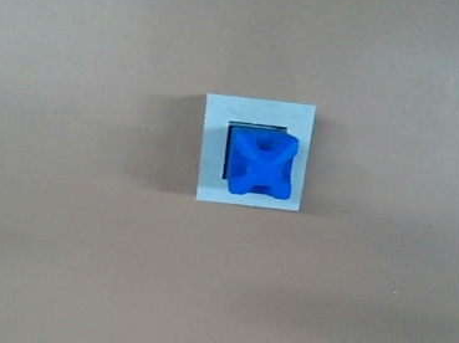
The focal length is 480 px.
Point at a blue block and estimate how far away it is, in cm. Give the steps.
Location: (261, 153)
Opposite edges: (227, 157), (291, 165)
Apparent span = sqrt((291 - 227)**2 + (165 - 157)**2) = 64 px
Real span ~ 4.9 cm
Distance = focal length * real span / apparent span = 480 * 4.9 / 64 = 36.8 cm
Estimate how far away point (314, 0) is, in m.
0.445
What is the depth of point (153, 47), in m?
0.459
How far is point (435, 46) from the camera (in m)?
0.454
